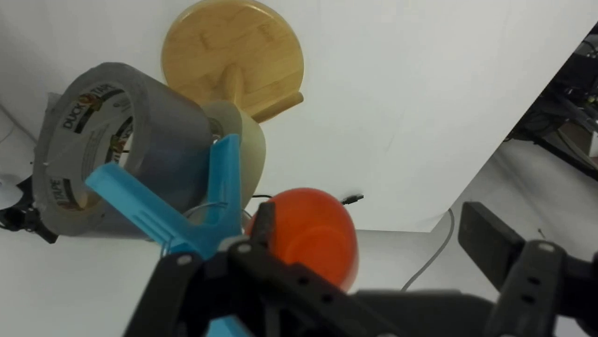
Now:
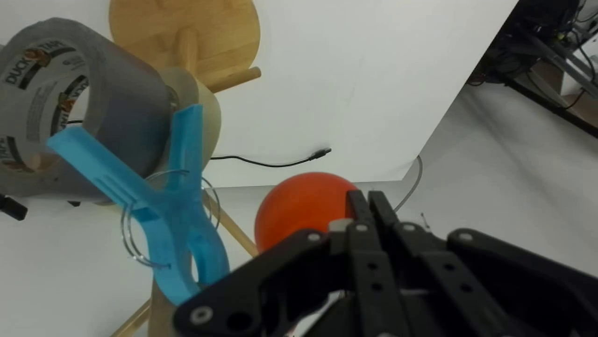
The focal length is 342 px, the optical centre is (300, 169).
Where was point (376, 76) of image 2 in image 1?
[416, 127]
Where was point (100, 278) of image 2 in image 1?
[121, 310]
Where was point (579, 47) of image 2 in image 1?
out of view
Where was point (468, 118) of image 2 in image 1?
[495, 173]
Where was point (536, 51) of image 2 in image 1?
[565, 112]
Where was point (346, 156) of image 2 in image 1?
[378, 204]
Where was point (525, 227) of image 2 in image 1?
hidden
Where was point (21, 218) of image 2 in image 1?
[52, 241]
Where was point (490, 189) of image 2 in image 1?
hidden
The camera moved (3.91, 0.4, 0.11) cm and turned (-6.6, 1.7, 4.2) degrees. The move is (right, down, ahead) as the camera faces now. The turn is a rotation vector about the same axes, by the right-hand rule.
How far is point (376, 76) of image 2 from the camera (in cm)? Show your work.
Match in image 1: (416, 127)
Lens distortion: small
With the camera's turn undone = (416, 127) rotated by (6.6, -1.7, -4.2) degrees = (402, 79)
Parallax in x = 402 - 376 = 26 px
Pixels from centre = 402 - 300 = 102 px
Depth = (focal length × move right - pixels from centre × move ahead) / parallax = (342 × 3.91 - 102 × 0.11) / 26 = (1337.22 - 11.22) / 26 = 1326 / 26 = 51.0 cm
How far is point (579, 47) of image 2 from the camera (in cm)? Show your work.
Match in image 1: out of view, so can't triangulate
Depth by eye ≈ 86.8 cm
